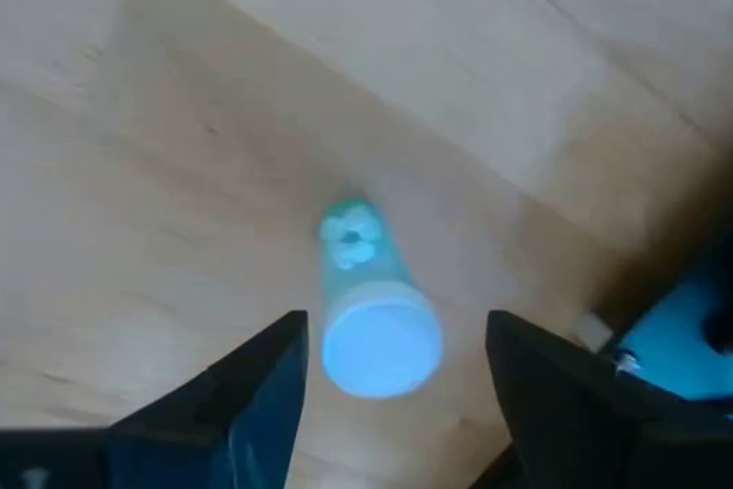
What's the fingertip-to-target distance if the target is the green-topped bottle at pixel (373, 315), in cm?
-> 1.9 cm
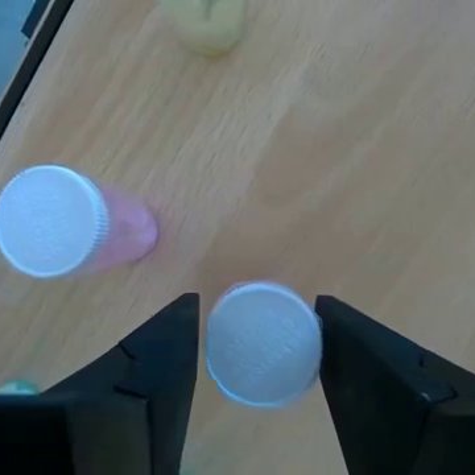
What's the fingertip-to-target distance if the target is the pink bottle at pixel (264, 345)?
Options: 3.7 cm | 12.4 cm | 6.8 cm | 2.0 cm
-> 2.0 cm
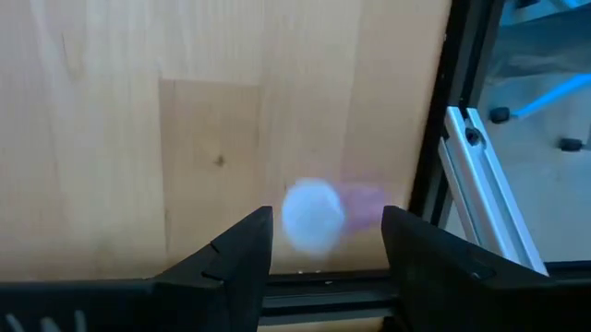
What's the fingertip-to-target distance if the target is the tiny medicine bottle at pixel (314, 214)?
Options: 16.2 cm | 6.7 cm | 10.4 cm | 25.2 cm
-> 6.7 cm
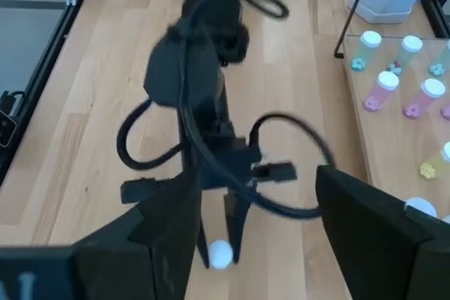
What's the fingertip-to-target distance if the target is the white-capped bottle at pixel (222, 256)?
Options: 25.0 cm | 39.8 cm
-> 25.0 cm
